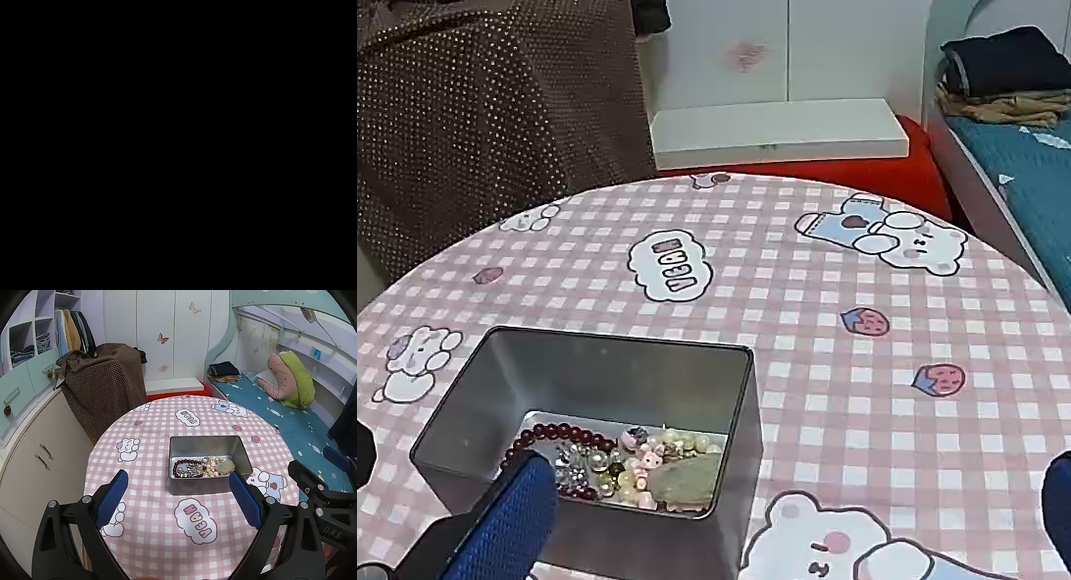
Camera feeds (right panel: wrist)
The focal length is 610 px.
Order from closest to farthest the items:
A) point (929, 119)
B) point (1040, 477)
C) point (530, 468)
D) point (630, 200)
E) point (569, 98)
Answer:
1. point (530, 468)
2. point (1040, 477)
3. point (630, 200)
4. point (569, 98)
5. point (929, 119)

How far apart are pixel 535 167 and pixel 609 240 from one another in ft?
1.558

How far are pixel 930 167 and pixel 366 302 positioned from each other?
1280 millimetres

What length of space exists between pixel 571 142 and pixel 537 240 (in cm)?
51.3

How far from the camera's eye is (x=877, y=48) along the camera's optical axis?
1493 millimetres

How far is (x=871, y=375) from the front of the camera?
34.6 cm

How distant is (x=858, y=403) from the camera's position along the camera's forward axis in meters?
0.330

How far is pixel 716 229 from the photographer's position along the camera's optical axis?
0.494 metres

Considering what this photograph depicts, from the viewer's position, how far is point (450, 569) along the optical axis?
76 mm

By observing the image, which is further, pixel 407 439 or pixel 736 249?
pixel 736 249

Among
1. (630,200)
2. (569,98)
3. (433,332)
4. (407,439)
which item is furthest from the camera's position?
(569,98)

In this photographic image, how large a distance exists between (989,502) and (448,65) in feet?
2.954

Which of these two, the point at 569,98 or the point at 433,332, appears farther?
the point at 569,98

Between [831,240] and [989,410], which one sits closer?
[989,410]

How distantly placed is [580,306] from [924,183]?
1107 millimetres

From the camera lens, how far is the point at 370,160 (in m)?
0.942

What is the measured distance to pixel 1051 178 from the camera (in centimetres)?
106.9

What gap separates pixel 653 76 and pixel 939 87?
0.762 meters

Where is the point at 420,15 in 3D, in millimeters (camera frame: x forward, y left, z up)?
(868, 514, 457)

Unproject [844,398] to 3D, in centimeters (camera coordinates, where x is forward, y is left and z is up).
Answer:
(33.4, -7.3, -6.1)

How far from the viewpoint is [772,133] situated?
1430 mm

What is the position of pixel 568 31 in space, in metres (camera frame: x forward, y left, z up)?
(0.943, 0.257, 0.432)

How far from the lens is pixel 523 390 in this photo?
0.336 meters
